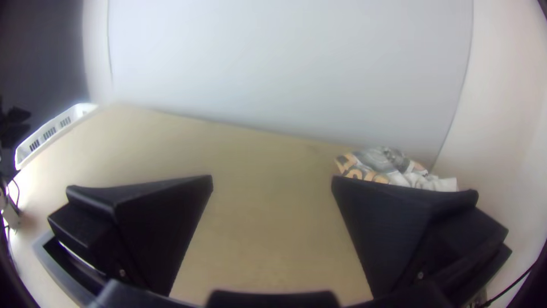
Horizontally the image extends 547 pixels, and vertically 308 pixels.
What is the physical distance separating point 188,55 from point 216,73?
0.524 feet

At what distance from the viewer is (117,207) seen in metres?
0.03

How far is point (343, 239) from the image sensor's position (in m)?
0.27

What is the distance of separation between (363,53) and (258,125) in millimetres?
478

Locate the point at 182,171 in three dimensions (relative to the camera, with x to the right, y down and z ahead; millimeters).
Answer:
(-197, 88, 384)

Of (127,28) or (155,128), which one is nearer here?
(155,128)

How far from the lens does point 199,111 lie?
82.9 centimetres

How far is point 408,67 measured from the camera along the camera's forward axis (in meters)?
0.53

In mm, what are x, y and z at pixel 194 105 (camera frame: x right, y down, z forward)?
(-358, -114, 822)

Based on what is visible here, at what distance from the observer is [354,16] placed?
19.91 inches

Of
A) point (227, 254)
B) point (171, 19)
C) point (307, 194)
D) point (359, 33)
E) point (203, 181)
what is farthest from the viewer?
point (171, 19)

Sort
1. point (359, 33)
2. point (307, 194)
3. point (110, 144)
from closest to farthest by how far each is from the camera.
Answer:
1. point (307, 194)
2. point (110, 144)
3. point (359, 33)

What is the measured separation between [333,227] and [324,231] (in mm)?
18

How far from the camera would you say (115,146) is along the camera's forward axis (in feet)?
1.38

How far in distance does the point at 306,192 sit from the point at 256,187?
0.10 meters

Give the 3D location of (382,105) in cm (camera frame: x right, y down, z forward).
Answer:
(38.2, -8.8, 61.5)

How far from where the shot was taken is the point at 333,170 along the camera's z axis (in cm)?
42.5

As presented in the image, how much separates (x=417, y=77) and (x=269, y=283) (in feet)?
2.35

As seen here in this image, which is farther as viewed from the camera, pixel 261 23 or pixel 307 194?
pixel 261 23

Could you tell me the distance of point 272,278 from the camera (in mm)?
210

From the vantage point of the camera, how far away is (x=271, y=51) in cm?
63.0

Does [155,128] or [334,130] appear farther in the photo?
[334,130]

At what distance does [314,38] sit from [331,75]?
134mm
